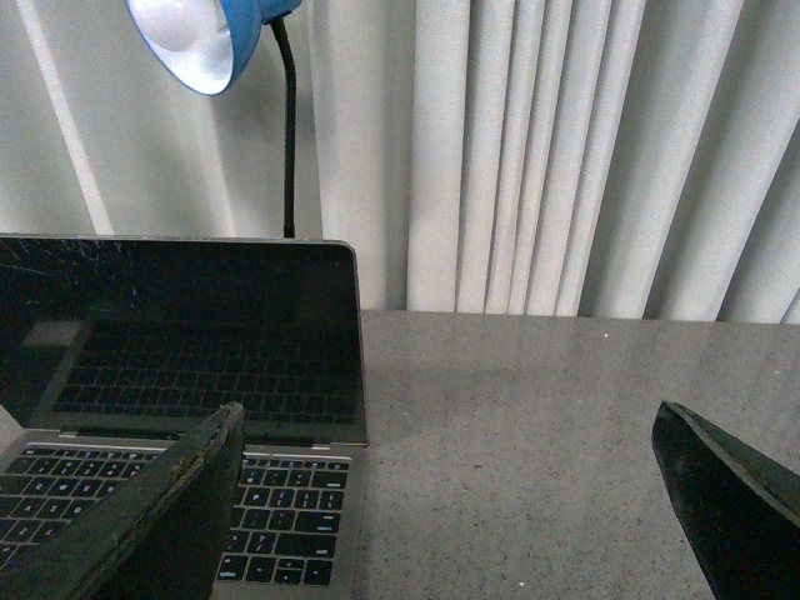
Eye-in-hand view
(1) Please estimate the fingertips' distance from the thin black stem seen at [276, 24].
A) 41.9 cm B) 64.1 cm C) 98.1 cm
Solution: A
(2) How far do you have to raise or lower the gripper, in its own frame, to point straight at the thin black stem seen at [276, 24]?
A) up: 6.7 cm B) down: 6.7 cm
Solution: A
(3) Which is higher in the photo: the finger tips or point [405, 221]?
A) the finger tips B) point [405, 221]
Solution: B
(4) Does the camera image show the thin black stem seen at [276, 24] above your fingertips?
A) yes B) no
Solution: A
